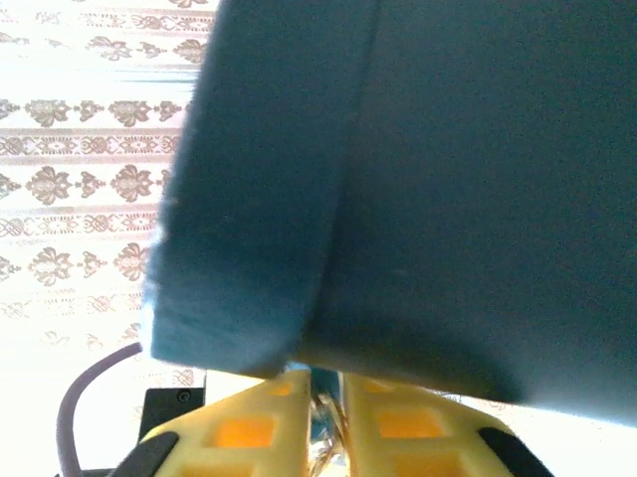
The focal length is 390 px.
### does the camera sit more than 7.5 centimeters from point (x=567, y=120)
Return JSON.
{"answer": false}

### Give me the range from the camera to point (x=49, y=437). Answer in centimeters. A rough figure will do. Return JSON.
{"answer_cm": 63}

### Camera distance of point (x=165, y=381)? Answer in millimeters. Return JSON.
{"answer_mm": 673}

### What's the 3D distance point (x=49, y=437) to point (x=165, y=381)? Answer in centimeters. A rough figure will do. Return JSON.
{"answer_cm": 20}

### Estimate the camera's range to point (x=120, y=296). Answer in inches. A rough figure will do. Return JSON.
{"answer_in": 27}

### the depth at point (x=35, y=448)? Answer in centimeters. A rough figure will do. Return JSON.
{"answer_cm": 63}

